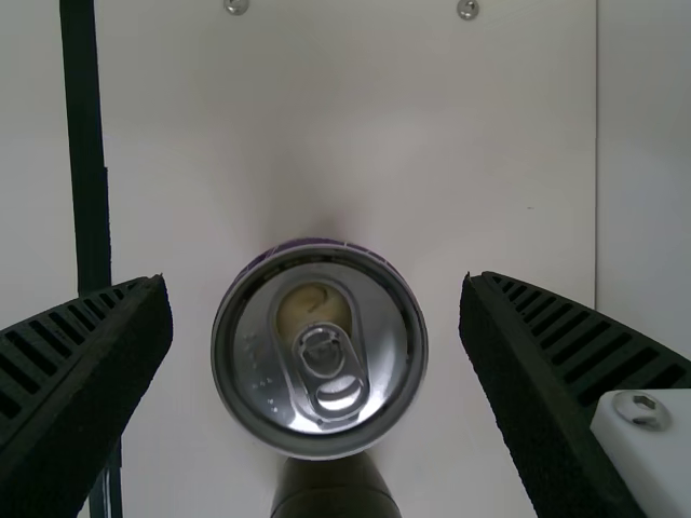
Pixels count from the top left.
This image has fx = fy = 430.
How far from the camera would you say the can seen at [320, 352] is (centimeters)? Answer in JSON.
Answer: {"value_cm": 10.6}
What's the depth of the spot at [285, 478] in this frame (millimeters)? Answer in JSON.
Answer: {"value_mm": 235}
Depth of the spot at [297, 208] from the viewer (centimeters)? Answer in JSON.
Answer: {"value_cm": 25.3}
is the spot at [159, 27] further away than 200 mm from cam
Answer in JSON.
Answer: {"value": true}
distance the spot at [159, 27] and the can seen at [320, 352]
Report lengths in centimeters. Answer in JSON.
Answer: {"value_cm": 22.9}
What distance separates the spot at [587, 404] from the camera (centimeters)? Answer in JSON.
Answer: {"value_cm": 7.0}
